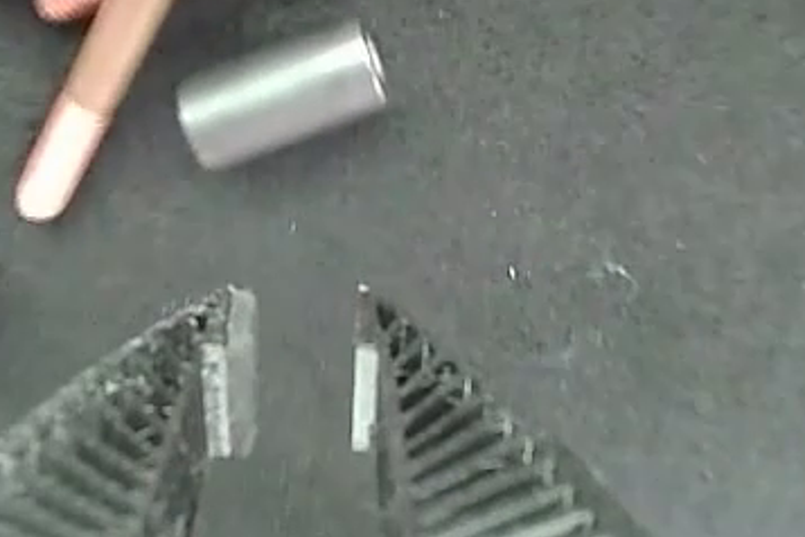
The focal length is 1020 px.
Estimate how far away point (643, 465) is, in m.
0.226
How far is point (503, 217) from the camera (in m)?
0.206
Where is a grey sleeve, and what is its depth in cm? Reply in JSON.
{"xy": [280, 91], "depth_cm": 18.5}
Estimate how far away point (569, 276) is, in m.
0.210
